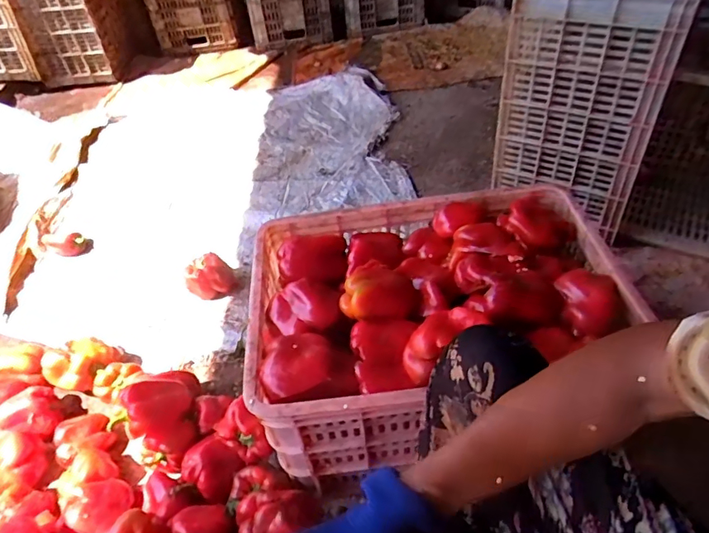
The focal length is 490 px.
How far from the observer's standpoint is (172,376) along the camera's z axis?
2.748 ft

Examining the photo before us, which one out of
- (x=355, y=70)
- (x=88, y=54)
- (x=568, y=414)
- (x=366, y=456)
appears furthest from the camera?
(x=88, y=54)

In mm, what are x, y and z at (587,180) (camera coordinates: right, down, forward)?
(477, -177, 997)

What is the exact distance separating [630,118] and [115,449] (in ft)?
3.559

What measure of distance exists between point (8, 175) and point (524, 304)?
165.0 cm

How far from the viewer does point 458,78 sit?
1805mm

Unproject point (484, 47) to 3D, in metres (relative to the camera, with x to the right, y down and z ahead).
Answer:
(0.510, -0.856, 1.905)

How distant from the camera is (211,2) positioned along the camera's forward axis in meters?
2.054

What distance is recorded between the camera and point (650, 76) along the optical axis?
0.821 m

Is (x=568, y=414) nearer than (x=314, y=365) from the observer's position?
Yes

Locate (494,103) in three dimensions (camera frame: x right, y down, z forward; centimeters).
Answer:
(47.0, -54.5, 163.3)

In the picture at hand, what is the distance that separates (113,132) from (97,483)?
134.7cm

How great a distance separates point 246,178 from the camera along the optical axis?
1.436 metres

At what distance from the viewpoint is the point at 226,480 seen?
2.454ft

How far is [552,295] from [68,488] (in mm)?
746

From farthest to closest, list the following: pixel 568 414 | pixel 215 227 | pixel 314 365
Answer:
pixel 215 227, pixel 314 365, pixel 568 414

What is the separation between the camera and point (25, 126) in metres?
1.666

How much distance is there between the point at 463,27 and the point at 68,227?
5.647 ft

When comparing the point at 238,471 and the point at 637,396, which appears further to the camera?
the point at 238,471

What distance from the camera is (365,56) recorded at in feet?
6.749

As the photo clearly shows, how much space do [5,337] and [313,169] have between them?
0.863 m

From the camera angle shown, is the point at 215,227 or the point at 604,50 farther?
the point at 215,227

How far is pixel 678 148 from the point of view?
3.688 feet
